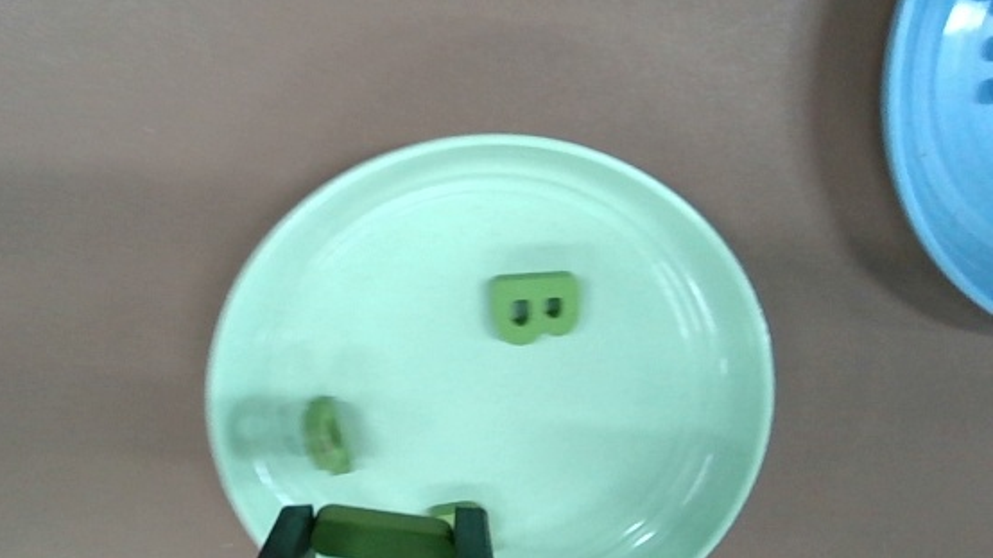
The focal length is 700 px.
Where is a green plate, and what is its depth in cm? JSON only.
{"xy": [604, 427], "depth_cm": 27.0}
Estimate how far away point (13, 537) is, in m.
0.295
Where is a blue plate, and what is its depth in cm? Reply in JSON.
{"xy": [940, 63], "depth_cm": 22.7}
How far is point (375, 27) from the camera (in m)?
0.235
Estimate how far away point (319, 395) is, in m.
0.269
